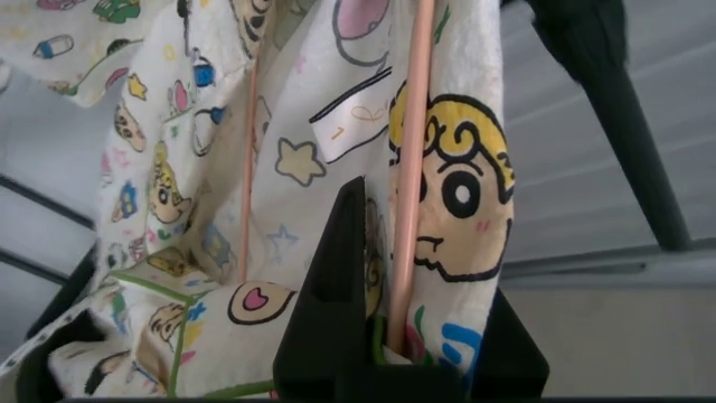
1. Out of point column 620, row 190 and point column 698, row 54, which one is the farther away? Reply in plain English.
Seen from the camera, of point column 620, row 190 and point column 698, row 54 the further one is point column 620, row 190.
2. Hey, which is nearer the camera, point column 590, row 311 or point column 670, row 336? Reply in plain English.
Checking point column 590, row 311 against point column 670, row 336, the one with less depth is point column 670, row 336.
3. What depth would a depth sensor at the camera report for point column 621, row 328? Reply in plain English.
The range from the camera to point column 621, row 328 is 96.9 cm.
